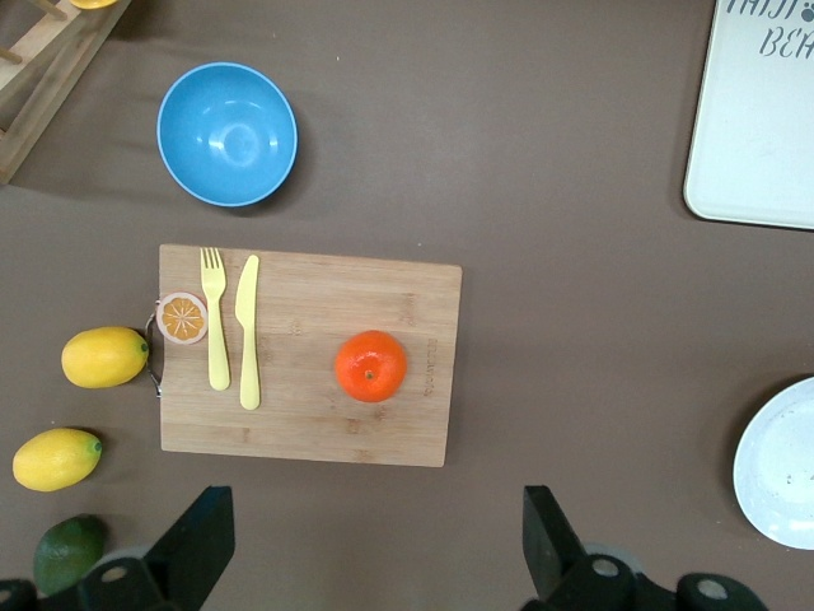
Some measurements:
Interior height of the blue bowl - 1.5 inches
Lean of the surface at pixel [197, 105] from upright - 45°
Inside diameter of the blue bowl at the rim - 5.0 inches
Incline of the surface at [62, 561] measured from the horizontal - 14°
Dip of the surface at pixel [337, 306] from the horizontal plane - 0°
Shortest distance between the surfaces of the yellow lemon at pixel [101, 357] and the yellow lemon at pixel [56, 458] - 2.5 inches
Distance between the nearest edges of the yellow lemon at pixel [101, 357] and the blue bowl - 6.3 inches
